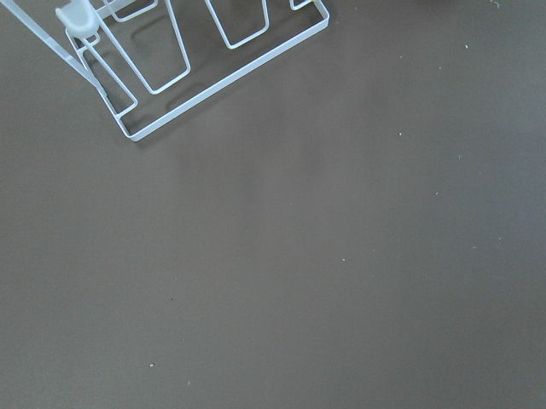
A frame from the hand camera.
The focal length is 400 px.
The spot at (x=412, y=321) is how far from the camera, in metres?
0.364m
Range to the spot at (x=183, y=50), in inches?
13.7in
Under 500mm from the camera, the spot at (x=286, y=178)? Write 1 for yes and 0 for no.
1
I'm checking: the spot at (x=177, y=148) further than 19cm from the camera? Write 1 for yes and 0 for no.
1
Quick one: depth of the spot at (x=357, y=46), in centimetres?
39.2cm
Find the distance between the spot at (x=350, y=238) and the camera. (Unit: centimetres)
37.3cm
